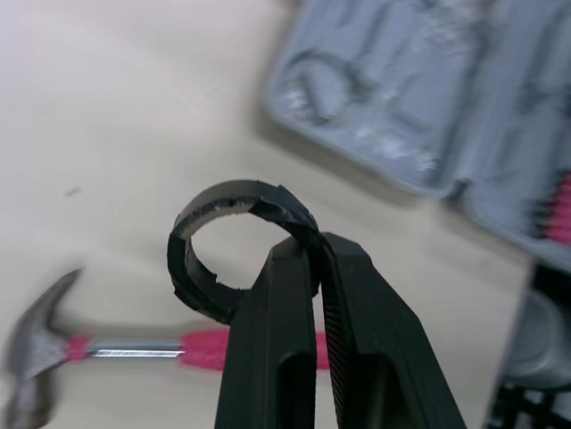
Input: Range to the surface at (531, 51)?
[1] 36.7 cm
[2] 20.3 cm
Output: 2
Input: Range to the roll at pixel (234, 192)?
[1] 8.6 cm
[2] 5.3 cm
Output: 1
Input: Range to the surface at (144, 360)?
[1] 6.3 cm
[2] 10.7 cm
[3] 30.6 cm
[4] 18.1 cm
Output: 4
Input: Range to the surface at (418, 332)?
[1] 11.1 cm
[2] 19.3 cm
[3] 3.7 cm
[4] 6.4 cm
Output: 4
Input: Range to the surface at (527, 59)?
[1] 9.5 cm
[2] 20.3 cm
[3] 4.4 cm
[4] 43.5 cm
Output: 2
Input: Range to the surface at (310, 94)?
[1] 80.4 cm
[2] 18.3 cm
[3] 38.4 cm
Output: 2
